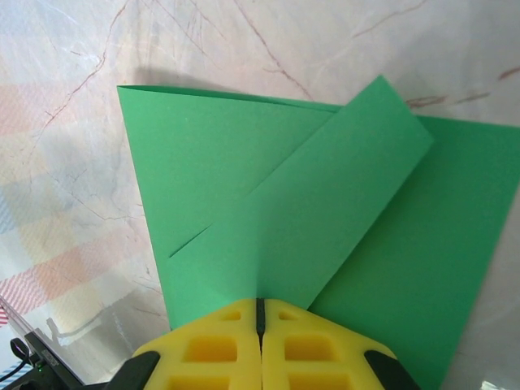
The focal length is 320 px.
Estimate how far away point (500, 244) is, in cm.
5.0
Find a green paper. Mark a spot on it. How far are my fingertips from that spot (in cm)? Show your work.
Where the fingertips would meet: pixel (261, 316), depth ≈ 9.3 cm
Green paper: pixel (282, 243), depth ≈ 7.7 cm
Forward = object depth − fingertip depth = 7.7 − 9.3 = -1.6 cm
Right of the fingertips ≈ 0.5 cm
Down from the fingertips ≈ -2.4 cm
Distance = √(forward² + right² + down²) = √((-1.6)² + 0.5² + (-2.4)²) = 2.9 cm
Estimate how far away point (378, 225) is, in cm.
6.0
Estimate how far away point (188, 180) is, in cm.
9.2
